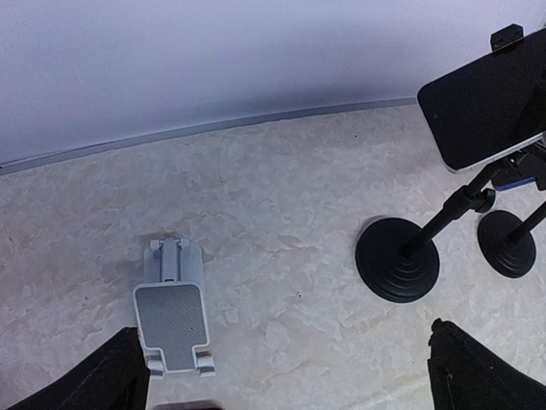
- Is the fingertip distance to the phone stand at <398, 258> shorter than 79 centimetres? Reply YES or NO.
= YES
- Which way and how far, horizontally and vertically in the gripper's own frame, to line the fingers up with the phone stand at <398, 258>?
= right 13.8 centimetres / down 16.5 centimetres
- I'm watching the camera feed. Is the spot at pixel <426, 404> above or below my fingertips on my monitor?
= below
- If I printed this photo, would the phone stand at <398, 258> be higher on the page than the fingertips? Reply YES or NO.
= YES
